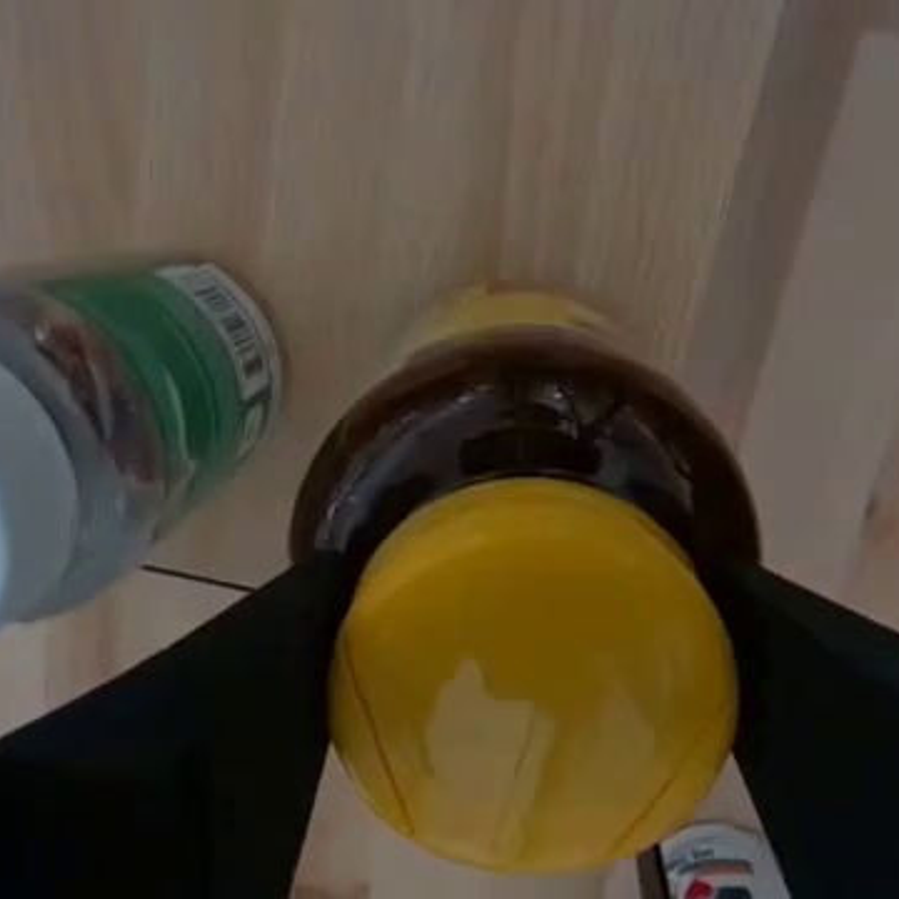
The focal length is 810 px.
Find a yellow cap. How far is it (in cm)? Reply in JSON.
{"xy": [535, 677], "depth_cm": 8.8}
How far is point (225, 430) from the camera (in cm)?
17.9
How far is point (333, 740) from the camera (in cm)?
9.5
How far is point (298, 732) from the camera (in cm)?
8.4
